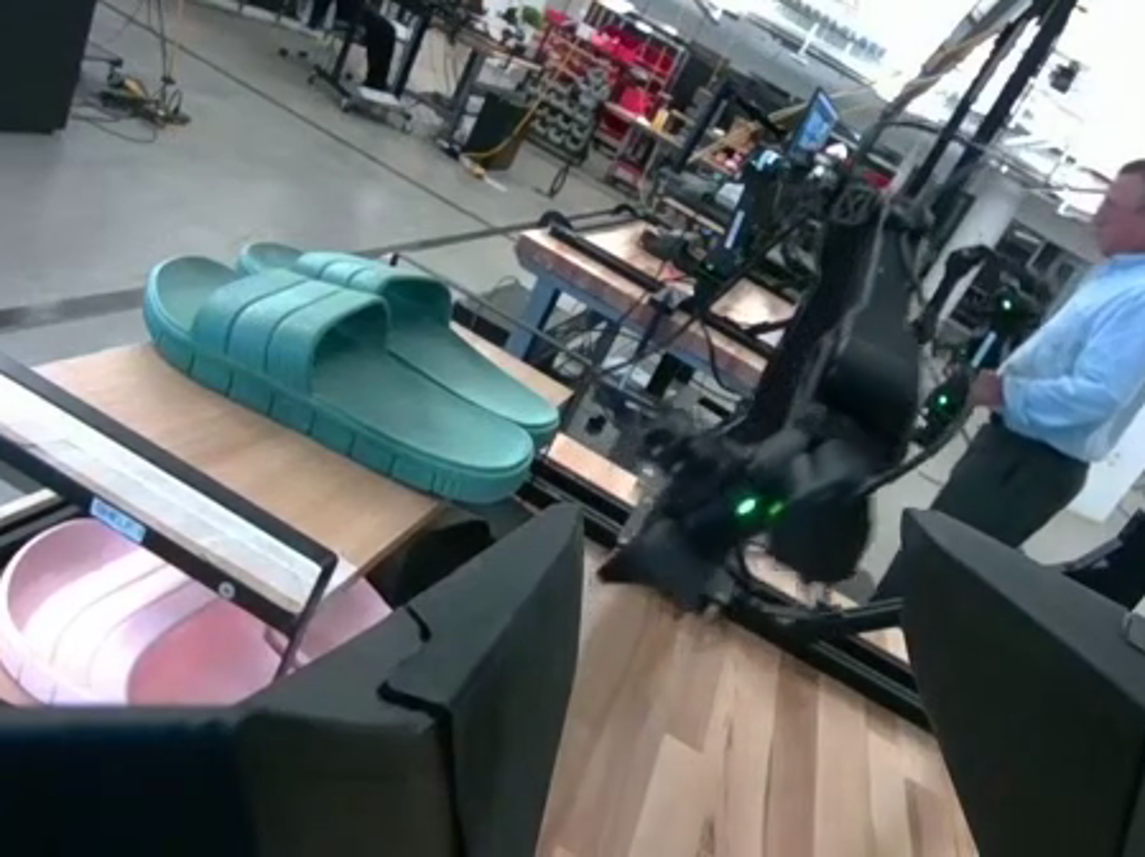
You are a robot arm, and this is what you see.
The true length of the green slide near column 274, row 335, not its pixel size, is 9.9 in.
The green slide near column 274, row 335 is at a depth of 18.3 in.
